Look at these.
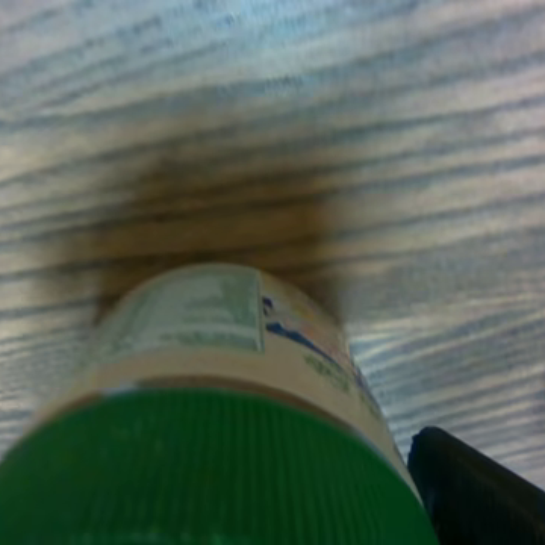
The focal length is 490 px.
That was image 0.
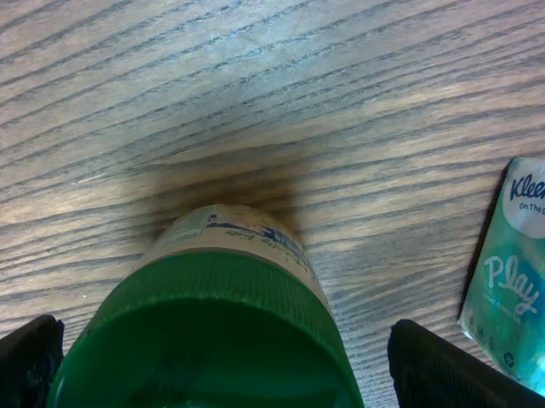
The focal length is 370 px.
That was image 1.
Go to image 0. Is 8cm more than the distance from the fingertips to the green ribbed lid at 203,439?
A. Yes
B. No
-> A.
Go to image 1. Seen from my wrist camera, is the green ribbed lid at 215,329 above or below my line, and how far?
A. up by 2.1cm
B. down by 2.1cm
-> A.
